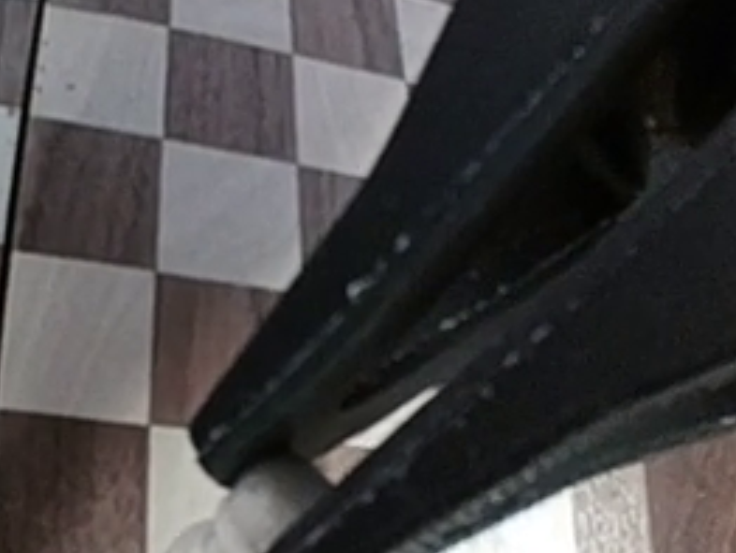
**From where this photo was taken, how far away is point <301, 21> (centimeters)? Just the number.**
22.1

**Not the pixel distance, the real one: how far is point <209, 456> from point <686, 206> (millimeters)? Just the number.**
51

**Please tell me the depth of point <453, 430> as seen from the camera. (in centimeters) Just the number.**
7.7

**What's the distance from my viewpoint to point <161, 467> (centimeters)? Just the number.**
16.1

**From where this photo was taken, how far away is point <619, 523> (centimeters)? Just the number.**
20.1

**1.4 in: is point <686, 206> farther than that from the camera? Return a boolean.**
true

